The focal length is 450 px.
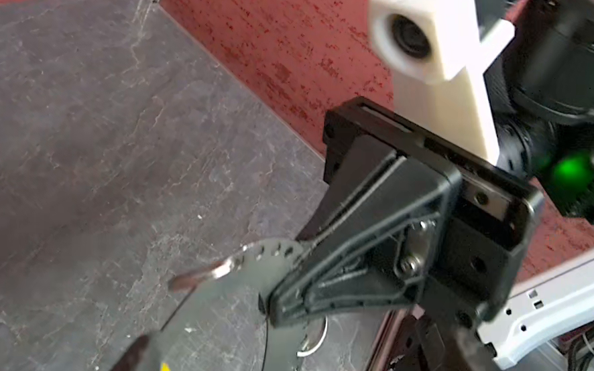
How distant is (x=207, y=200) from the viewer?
63.6 centimetres

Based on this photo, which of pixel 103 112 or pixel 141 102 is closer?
pixel 103 112

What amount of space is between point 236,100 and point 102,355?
446 millimetres

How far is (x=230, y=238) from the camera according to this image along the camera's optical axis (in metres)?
0.619

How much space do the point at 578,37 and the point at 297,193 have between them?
551mm

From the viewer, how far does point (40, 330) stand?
0.451 m

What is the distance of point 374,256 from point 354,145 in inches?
1.82

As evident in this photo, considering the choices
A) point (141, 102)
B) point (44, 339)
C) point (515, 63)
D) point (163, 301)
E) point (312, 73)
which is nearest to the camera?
point (515, 63)

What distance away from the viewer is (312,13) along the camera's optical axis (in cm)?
78.4

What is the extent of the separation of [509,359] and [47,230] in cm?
49.3

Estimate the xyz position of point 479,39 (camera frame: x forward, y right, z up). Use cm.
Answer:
(15.8, 6.7, 5.0)

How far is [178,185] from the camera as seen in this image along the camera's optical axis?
625 millimetres

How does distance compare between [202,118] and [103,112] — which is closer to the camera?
[103,112]

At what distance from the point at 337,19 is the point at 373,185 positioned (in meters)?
0.646

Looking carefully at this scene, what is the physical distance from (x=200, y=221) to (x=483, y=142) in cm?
47.0

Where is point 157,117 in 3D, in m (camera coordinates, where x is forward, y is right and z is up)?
(0.679, -0.210, 0.099)

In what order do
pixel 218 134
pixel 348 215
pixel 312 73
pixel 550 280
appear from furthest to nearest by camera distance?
1. pixel 312 73
2. pixel 218 134
3. pixel 550 280
4. pixel 348 215

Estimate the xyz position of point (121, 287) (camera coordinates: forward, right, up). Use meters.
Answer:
(0.510, -0.186, -0.096)

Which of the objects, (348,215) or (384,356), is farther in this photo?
(384,356)

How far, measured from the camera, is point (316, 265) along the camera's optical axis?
17.3 centimetres

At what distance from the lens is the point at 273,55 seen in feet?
2.830

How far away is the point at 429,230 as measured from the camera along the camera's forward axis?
0.637 feet

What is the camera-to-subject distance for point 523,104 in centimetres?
23.0
